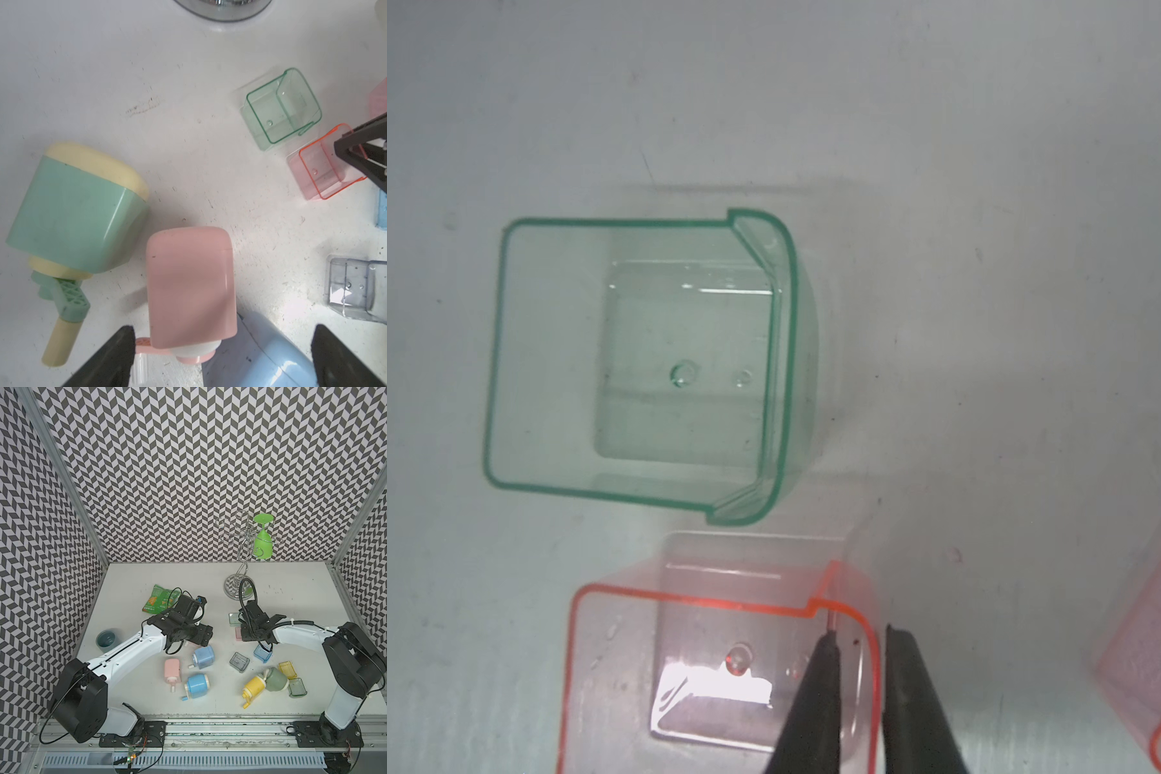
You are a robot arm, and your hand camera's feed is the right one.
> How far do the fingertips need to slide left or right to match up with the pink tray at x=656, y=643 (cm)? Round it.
left: 5 centimeters
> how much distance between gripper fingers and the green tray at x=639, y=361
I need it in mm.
85 millimeters
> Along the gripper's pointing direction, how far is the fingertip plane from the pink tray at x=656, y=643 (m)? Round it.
0.01 meters
